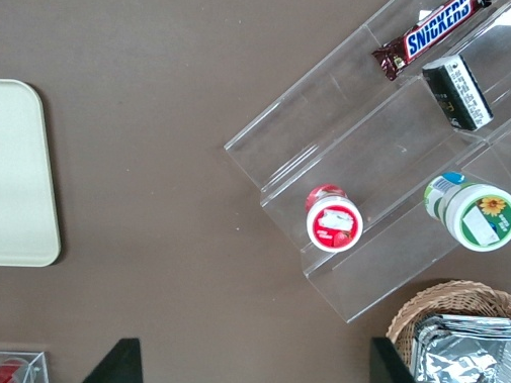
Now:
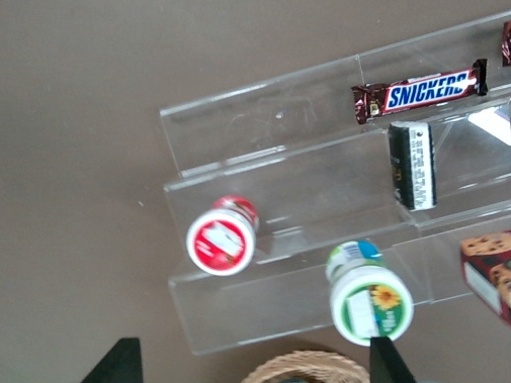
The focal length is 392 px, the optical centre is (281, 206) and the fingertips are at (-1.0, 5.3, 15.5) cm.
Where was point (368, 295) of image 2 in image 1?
[478, 209]
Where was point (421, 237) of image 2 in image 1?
[486, 150]
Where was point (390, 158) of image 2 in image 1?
[434, 96]
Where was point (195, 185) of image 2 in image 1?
[285, 191]
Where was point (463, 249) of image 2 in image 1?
out of view
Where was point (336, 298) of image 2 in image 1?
[454, 223]
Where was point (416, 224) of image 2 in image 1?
[484, 140]
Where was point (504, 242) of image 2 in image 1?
out of view
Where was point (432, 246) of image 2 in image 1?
[501, 151]
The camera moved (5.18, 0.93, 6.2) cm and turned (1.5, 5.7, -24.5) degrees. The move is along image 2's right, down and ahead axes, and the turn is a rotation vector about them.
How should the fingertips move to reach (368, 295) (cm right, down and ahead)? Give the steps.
Same point in image 1: (478, 209)
Lens distortion: small
Without the rotation = (478, 209) rotated by (-1.5, -5.7, 24.5) degrees = (413, 289)
Parallax in x = 413 - 368 = 45 px
Pixels from centre = 413 - 281 = 132 px
Depth = (focal length * move right - pixels from centre * move ahead) / parallax = (392 * 5.18 - 132 * 6.2) / 45 = (2030.56 - 818.4) / 45 = 1212.16 / 45 = 26.9 cm
Right of the camera = (x - centre x) * depth / focal length = (368 - 281) * 26.9 / 392 = 6.0 cm
Down from the camera = (y - centre y) * depth / focal length = (295 - 206) * 26.9 / 392 = 6.1 cm
Offset = (right, down, depth) - fingertips = (6.0, 6.1, 26.9) - (-1.0, 5.3, 15.5) = (7.0, 0.8, 11.4) cm
Between the fingers? no
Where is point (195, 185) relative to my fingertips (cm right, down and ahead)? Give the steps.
Same point in image 1: (285, 191)
Lens distortion: small
Without the rotation = (285, 191) rotated by (-1.5, -5.7, 24.5) degrees = (251, 196)
Parallax in x = 251 - 195 = 56 px
Pixels from centre = 251 - 281 = -30 px
Depth = (focal length * move right - pixels from centre * move ahead) / parallax = (392 * 5.18 - (-30) * 6.2) / 56 = (2030.56 - (-186)) / 56 = 2216.56 / 56 = 39.6 cm
Right of the camera = (x - centre x) * depth / focal length = (195 - 281) * 39.6 / 392 = -8.7 cm
Down from the camera = (y - centre y) * depth / focal length = (185 - 206) * 39.6 / 392 = -2.1 cm
Offset = (right, down, depth) - fingertips = (-8.7, -2.1, 39.6) - (-1.0, 5.3, 15.5) = (-7.7, -7.4, 24.1) cm
Between the fingers? no
